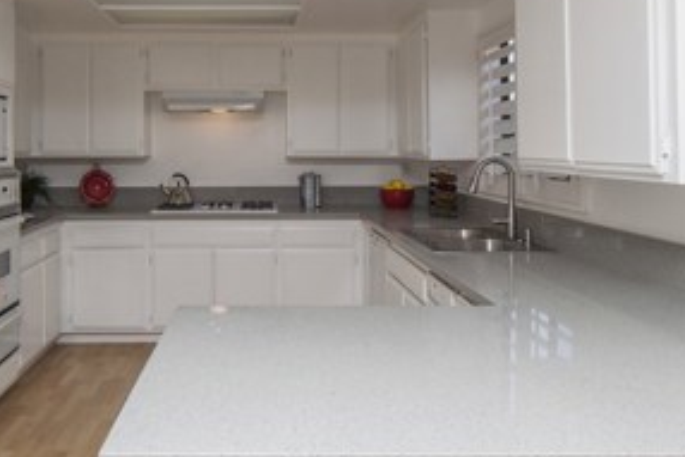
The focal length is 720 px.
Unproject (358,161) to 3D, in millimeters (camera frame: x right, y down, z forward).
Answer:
(100, -518, 5427)

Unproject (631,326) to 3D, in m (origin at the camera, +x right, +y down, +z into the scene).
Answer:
(0.68, 0.22, 1.87)

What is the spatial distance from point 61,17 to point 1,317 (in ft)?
5.87

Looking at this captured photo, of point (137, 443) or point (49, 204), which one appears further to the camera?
point (49, 204)

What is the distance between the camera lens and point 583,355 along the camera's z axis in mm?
1604

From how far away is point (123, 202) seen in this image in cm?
520

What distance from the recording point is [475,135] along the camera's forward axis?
412 centimetres

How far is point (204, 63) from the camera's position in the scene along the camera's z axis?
487 cm

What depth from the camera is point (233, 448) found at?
1088 millimetres

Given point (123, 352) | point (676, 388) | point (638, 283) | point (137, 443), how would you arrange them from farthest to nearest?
point (123, 352) > point (638, 283) > point (676, 388) > point (137, 443)

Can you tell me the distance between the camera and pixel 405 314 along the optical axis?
6.27 ft

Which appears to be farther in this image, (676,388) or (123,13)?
(123,13)

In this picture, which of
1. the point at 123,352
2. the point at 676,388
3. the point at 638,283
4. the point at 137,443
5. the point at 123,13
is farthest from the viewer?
the point at 123,352

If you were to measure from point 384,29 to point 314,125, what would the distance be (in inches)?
32.5

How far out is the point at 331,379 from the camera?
1405 millimetres

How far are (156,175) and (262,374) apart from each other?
4.09 metres

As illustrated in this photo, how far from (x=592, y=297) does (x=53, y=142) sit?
3.83 m

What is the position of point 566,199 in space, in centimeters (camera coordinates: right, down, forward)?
(91, -14, 311)

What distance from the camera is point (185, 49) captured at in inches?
191

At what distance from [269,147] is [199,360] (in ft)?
13.1

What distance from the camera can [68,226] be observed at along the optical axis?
15.0ft

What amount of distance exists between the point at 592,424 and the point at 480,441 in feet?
0.66

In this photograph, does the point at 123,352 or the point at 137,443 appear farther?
the point at 123,352
